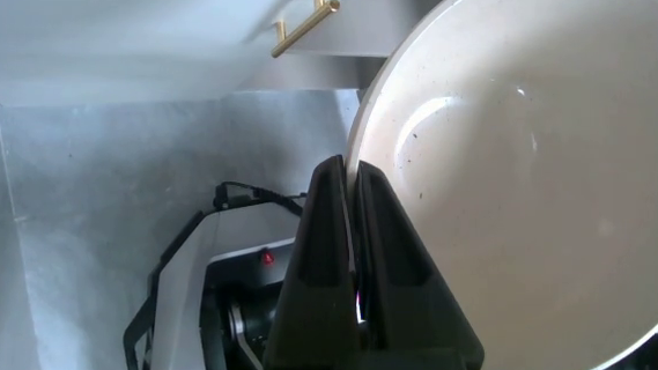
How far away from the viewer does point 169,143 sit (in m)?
0.861

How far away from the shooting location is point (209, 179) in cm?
91.3

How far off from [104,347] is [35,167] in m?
0.419

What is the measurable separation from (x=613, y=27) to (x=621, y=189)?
0.074 metres

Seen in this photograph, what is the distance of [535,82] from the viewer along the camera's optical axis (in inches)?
7.10

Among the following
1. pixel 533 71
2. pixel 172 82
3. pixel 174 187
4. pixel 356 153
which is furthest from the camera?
pixel 174 187

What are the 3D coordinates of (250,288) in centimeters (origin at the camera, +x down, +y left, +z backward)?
(21.1, 16.2, -76.1)

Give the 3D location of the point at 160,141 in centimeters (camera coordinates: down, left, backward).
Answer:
(-9.9, 38.8, -85.1)

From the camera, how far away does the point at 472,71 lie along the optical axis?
175 mm

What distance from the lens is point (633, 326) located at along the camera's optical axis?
0.162 m

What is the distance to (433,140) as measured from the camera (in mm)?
185

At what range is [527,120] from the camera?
0.618ft

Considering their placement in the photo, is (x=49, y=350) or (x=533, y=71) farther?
(x=49, y=350)

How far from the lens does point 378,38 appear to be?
646 mm

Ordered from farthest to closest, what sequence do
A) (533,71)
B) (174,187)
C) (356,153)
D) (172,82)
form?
(174,187)
(172,82)
(533,71)
(356,153)

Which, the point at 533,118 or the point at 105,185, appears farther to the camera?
the point at 105,185

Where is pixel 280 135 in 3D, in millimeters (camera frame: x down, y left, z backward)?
(-131, 131, -1002)

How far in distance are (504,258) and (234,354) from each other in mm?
673

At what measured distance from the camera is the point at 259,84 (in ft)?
2.696

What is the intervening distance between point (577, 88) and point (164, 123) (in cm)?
84.3

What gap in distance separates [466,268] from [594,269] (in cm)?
5.9

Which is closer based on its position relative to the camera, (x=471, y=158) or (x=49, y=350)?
(x=471, y=158)

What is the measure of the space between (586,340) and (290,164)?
35.15 inches
